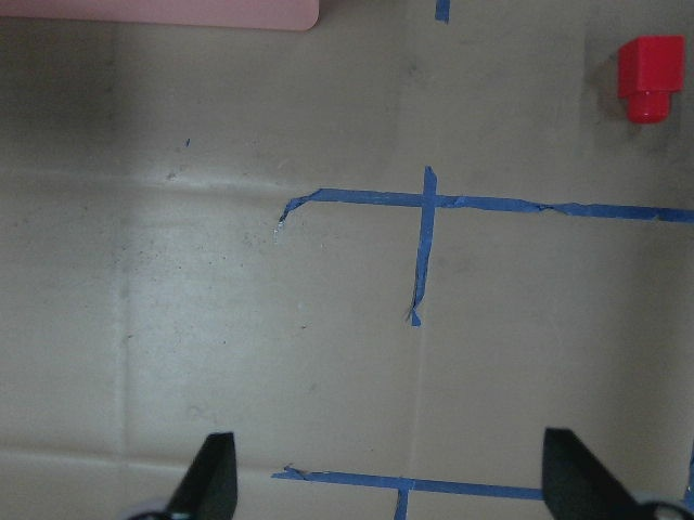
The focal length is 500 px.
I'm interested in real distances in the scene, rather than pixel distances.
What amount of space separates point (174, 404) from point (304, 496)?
0.138 metres

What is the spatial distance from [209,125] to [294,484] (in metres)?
0.312

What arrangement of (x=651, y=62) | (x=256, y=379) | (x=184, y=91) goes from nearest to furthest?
(x=651, y=62) < (x=184, y=91) < (x=256, y=379)

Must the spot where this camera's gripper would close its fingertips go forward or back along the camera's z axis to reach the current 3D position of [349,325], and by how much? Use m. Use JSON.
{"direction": "forward", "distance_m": 0.256}

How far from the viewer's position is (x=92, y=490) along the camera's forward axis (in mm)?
449

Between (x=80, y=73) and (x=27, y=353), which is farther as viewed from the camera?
(x=27, y=353)

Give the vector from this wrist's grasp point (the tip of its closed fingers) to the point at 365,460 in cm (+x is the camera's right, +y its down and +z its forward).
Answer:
(0.3, 11.5, 27.2)

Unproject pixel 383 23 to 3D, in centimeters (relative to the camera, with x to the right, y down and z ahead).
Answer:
(2.6, -18.0, 38.2)

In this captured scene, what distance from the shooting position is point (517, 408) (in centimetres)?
41.9

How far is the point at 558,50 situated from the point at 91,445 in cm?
50.6

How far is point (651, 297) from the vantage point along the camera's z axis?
0.401 m

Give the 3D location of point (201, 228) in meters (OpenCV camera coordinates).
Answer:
(-0.121, -0.026, 0.411)

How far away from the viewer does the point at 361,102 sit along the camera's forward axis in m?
0.391

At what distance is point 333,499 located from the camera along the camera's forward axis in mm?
439

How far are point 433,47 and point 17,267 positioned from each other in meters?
0.383

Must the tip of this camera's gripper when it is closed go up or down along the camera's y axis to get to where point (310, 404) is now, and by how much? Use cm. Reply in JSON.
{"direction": "down", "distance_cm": 6.5}

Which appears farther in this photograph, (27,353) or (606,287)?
(27,353)

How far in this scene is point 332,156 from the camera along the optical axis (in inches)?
15.67

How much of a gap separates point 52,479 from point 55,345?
4.97 inches

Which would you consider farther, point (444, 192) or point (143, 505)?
point (143, 505)

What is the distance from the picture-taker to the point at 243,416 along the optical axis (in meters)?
0.432

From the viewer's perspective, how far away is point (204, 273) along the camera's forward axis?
1.365ft

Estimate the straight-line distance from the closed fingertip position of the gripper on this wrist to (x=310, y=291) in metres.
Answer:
0.259

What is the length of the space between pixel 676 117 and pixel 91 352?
0.507 m

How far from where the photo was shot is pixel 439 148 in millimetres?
393

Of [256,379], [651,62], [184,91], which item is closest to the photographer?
[651,62]

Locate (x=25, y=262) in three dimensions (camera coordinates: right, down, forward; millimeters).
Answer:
(-272, 2, 422)
